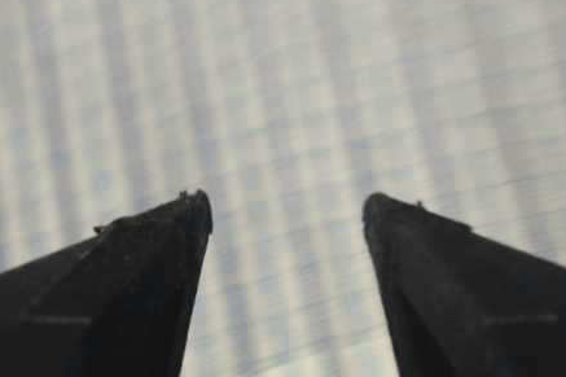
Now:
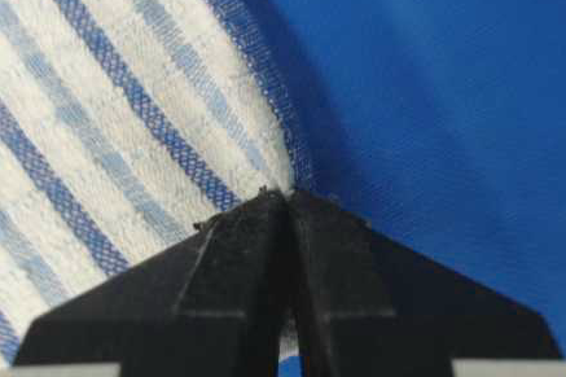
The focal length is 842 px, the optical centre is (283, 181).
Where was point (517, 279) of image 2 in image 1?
out of view
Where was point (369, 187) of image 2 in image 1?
out of view
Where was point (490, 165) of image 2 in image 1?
out of view
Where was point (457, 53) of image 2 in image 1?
out of view
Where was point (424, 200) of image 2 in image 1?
out of view
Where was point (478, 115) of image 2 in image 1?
out of view
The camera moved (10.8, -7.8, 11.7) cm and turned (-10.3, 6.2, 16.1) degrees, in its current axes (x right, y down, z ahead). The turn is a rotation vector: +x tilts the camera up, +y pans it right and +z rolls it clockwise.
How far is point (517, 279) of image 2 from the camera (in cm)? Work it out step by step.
Same point in image 1: out of view, so can't triangulate
Depth: about 17.5 cm
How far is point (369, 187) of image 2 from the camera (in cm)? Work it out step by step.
Same point in image 1: out of view, so can't triangulate
Depth: about 17.4 cm
